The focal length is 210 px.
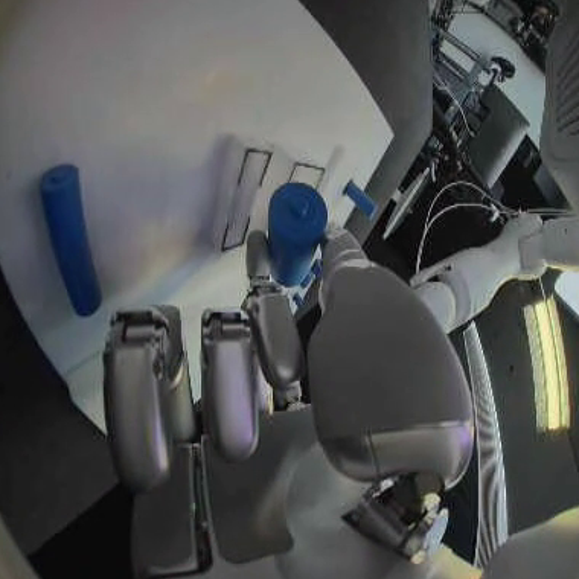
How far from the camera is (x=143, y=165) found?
0.068m

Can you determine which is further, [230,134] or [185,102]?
[230,134]

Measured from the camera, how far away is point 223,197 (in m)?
0.114

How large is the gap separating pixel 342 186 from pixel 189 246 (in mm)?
186

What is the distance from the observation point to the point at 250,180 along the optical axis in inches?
4.19

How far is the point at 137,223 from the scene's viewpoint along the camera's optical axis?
8.1 cm

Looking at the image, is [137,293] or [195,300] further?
[195,300]

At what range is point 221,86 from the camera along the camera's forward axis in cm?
7.1

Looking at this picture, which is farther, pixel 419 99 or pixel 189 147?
pixel 419 99

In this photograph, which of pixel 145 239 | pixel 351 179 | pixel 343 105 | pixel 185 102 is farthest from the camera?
pixel 351 179

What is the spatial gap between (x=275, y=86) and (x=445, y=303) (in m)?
0.352

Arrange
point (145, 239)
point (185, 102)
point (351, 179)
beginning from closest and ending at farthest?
point (185, 102) → point (145, 239) → point (351, 179)

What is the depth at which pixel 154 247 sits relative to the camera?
9.7 cm

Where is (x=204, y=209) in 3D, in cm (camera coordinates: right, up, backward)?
(-4.9, 3.7, -11.0)

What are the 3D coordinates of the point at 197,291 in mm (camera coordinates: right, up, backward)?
(-71, -1, -149)

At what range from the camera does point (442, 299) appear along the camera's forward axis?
28.5cm

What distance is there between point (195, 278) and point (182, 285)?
11mm

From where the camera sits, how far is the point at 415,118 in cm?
28.9

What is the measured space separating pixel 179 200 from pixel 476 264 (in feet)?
1.558

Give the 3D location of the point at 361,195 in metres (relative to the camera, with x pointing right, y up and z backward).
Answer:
(0.084, 0.089, -0.220)

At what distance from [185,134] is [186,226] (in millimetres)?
43

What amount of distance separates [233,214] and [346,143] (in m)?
0.137

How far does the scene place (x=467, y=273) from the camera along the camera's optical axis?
0.973 feet
